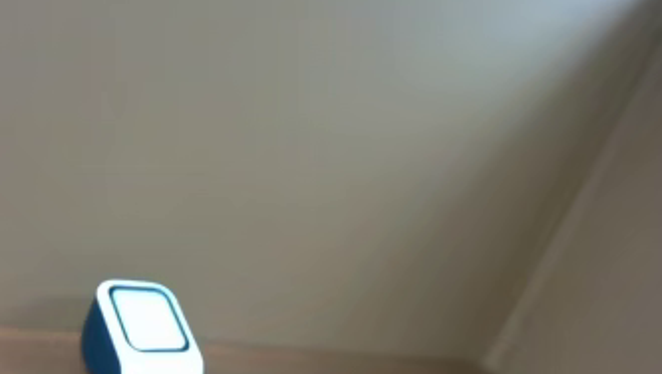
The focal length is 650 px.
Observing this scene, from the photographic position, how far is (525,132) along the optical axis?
945 millimetres

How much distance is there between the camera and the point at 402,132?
0.82 m

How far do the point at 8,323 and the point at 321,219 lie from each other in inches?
14.48

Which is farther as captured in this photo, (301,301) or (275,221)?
(301,301)

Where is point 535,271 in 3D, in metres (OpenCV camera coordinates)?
(0.357, 0.148, 1.110)

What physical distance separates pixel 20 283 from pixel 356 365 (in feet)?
1.52

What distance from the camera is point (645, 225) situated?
0.99 m

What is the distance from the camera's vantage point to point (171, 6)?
24.10 inches

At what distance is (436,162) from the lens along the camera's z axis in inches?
34.41

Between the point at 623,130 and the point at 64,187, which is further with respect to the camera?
the point at 623,130

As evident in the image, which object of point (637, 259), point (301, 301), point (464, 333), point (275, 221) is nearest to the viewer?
point (275, 221)

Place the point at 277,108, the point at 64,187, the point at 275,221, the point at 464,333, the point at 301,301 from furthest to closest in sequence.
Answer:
1. the point at 464,333
2. the point at 301,301
3. the point at 275,221
4. the point at 277,108
5. the point at 64,187

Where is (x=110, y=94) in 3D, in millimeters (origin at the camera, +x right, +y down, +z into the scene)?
(-205, -85, 613)

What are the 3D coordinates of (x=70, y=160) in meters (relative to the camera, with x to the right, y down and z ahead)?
(-0.246, -0.024, 0.617)

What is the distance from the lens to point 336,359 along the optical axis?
0.89 m

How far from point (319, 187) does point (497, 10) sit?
314mm

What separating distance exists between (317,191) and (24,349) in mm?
362

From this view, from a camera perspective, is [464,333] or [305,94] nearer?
[305,94]

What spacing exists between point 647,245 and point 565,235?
0.457 ft

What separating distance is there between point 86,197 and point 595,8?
71.7 centimetres

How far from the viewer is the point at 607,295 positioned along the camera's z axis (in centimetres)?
100.8

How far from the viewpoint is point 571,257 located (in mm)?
1069

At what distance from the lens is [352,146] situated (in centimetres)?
78.9
